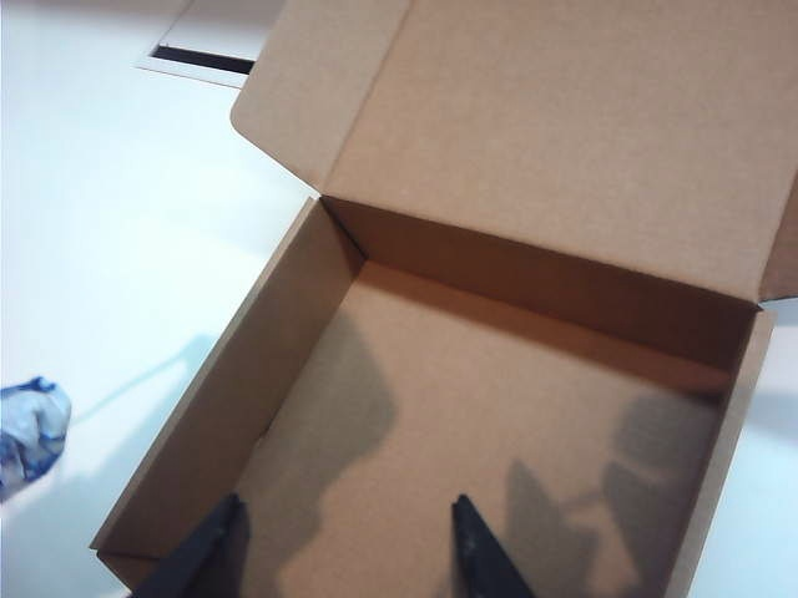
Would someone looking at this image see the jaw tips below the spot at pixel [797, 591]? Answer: no
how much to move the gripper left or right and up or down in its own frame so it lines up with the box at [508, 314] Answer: right by 5.6 cm, down by 7.3 cm
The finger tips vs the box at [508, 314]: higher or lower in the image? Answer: lower
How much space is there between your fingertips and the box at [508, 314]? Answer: 19.8 cm
